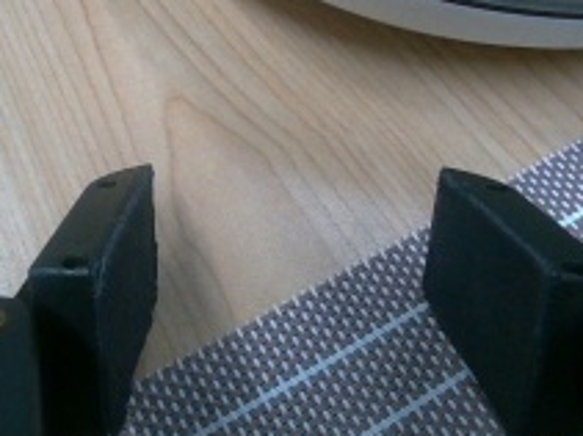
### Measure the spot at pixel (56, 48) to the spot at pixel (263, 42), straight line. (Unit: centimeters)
4.7 cm

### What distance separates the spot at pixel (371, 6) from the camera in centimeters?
11.2 cm

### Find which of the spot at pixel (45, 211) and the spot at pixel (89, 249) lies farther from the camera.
the spot at pixel (45, 211)

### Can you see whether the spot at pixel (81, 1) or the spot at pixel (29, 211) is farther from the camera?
the spot at pixel (81, 1)

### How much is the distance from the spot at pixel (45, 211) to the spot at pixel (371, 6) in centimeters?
7.3 cm

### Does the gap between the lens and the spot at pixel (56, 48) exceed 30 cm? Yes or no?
no

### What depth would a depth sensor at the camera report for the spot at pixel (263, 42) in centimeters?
13.7 cm

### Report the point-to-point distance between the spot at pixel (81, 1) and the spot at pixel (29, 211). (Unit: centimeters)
5.7 cm

